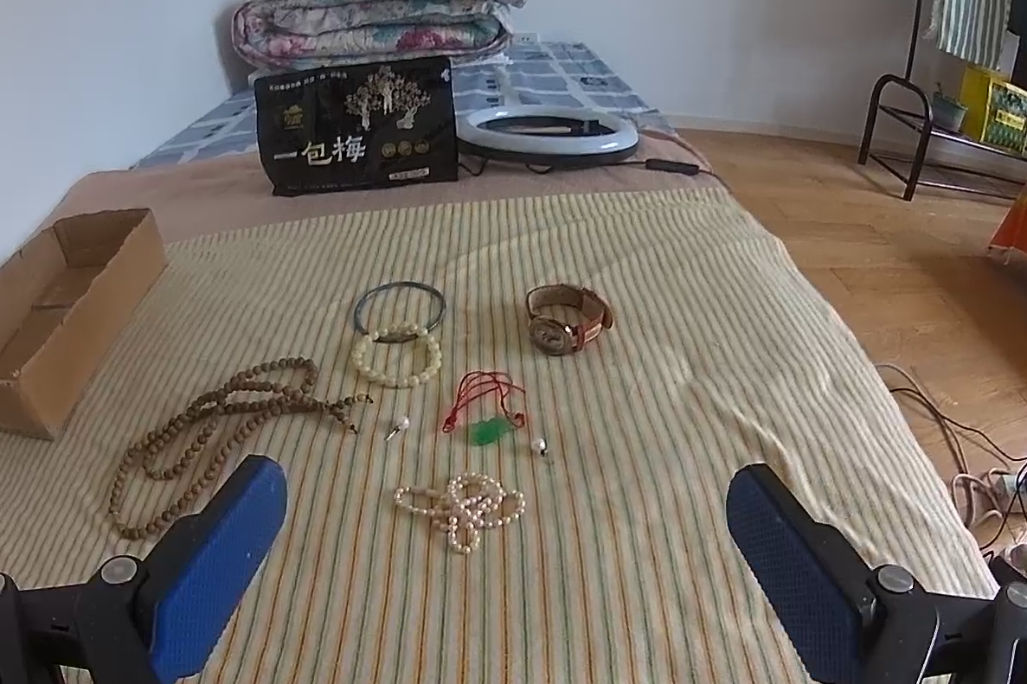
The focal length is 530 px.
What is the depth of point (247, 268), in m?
0.464
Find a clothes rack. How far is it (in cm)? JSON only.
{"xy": [903, 80], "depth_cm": 130.6}
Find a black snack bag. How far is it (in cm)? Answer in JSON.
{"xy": [360, 124], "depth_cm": 57.1}
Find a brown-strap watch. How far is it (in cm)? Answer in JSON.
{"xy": [557, 338], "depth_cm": 36.0}
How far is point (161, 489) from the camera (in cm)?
26.3
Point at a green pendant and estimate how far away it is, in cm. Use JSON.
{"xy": [485, 431], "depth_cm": 31.0}
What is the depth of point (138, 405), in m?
0.318
